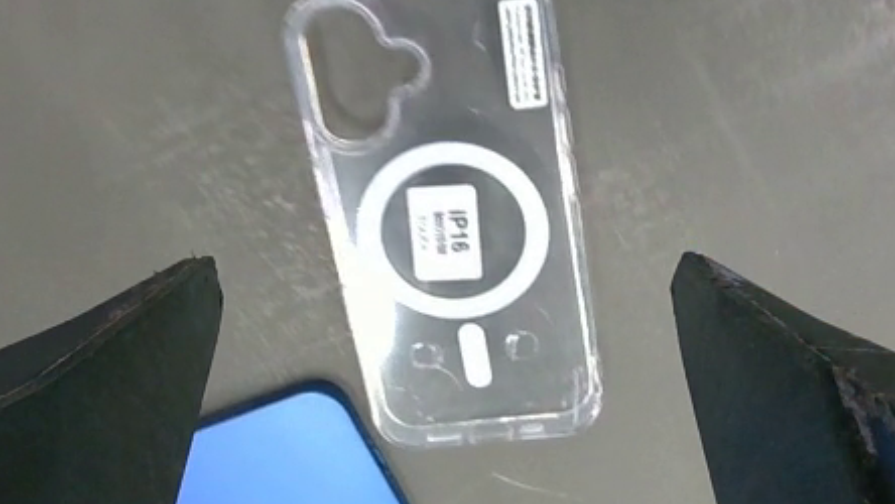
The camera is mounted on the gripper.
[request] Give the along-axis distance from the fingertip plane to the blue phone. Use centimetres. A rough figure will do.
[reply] 1
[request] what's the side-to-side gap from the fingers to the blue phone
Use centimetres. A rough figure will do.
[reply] 5 left
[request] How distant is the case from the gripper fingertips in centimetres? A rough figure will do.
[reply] 9
